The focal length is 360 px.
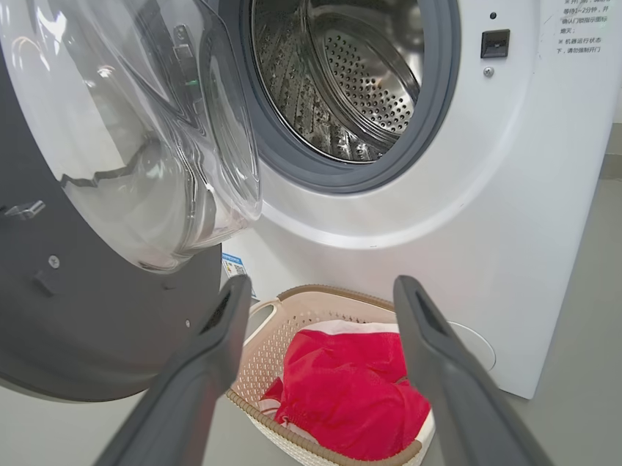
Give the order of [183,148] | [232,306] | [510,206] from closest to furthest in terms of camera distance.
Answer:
[232,306] < [183,148] < [510,206]

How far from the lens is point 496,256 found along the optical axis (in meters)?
0.40

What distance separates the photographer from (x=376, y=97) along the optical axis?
0.80 m

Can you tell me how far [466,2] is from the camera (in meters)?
0.32

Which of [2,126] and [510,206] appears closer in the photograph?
[2,126]

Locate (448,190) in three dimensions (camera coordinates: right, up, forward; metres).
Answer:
(0.153, 0.046, 0.406)

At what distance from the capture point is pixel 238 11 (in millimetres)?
501

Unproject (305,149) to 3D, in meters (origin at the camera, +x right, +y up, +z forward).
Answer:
(-0.009, 0.130, 0.578)

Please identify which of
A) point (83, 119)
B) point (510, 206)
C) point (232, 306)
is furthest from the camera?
point (510, 206)

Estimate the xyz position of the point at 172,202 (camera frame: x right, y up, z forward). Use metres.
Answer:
(-0.107, 0.023, 0.281)

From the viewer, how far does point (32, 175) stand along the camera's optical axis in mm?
187

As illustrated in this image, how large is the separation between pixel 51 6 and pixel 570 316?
77.1 cm

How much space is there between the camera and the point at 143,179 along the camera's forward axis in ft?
0.85

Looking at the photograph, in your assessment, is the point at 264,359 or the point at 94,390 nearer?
the point at 94,390

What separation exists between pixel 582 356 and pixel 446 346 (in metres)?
0.64

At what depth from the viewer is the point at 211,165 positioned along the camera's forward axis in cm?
31.0

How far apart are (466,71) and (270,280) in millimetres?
479

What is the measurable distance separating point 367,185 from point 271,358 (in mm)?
314

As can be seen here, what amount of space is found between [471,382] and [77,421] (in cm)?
77.8

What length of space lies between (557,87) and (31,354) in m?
0.41

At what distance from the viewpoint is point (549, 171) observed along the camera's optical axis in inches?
12.77

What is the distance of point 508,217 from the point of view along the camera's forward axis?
36.6cm
